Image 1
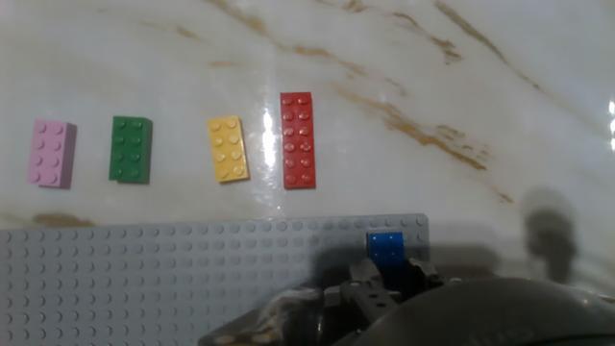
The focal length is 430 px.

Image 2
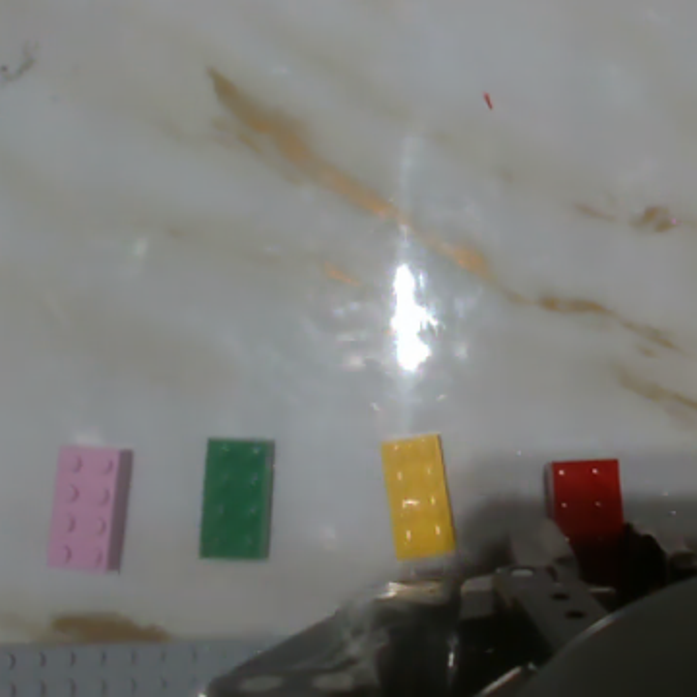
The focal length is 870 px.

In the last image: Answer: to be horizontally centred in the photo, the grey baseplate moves right.
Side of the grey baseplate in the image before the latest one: left.
